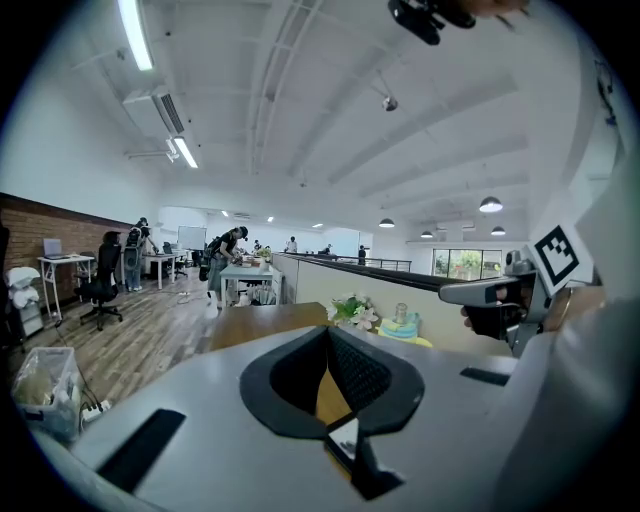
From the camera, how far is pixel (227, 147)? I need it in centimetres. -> 312.3 cm.
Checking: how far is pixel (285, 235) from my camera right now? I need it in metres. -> 5.525 m.
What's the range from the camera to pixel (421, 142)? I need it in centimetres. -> 268.2 cm.
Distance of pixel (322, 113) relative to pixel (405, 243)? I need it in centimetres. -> 537.1 cm.
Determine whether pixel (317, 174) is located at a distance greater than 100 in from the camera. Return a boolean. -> True
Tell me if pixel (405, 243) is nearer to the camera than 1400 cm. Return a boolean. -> True
